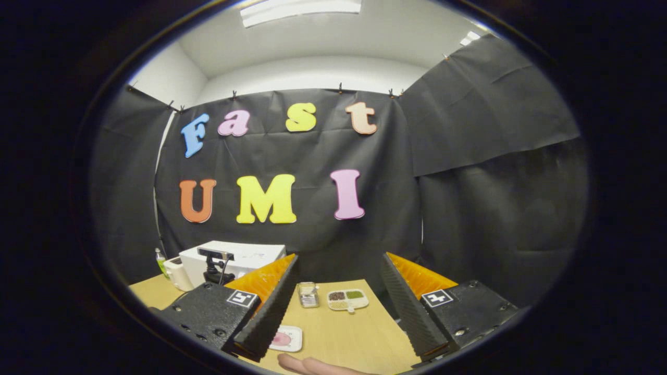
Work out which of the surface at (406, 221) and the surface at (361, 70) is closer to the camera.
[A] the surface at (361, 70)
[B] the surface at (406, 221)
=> [B] the surface at (406, 221)
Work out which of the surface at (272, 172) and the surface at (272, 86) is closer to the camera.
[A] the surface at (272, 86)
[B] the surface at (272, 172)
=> [B] the surface at (272, 172)
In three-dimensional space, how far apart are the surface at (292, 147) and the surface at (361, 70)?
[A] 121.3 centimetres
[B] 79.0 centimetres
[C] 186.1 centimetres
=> [A] 121.3 centimetres
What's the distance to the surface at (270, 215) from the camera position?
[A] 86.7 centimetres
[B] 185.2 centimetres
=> [A] 86.7 centimetres
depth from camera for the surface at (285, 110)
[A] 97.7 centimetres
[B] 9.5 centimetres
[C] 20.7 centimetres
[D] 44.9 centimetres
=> [A] 97.7 centimetres
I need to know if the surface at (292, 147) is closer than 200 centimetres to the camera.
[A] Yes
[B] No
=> [A] Yes
